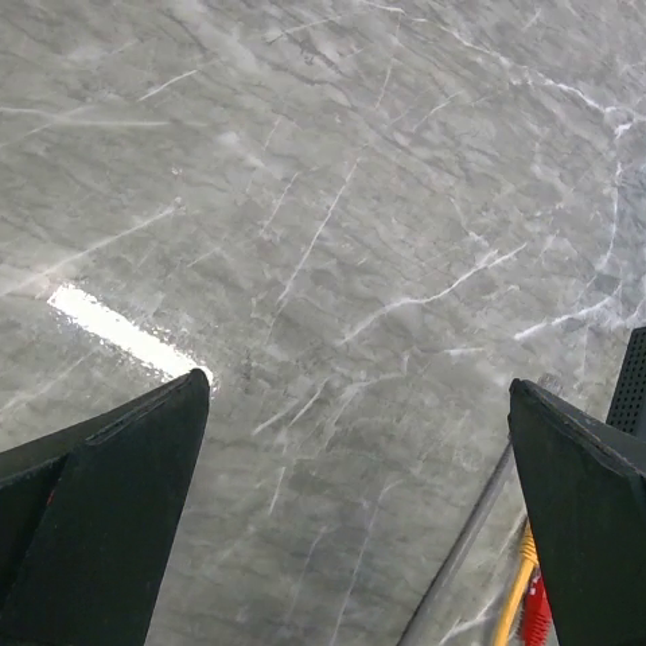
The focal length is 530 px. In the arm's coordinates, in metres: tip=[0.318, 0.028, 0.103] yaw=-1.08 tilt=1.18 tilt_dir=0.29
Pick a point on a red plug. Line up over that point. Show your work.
Red plug: at (536, 622)
Spot straight below the gripper: (273, 412)
Gap right in the picture ≈ 0.137 m
Gap up in the picture ≈ -0.097 m
Picture right, in the arm's axes = (cos(yaw), sin(yaw)) = (cos(-1.08), sin(-1.08)) = (0.471, -0.882)
Picture up, in the arm's axes = (-sin(yaw), cos(yaw)) = (0.882, 0.471)
Move = gap right × picture right + gap up × picture up = 0.137 × (0.471, -0.882) + (-0.097) × (0.882, 0.471) = (-0.021, -0.167) m
Goal = tip + move = (0.318, 0.028) + (-0.021, -0.167) = (0.297, -0.139) m
Length of the move = √((-0.021)² + (-0.167)²) = 0.168 m
Already lined up (within 0.02 m)? 0.168 ≥ 0.02, so no
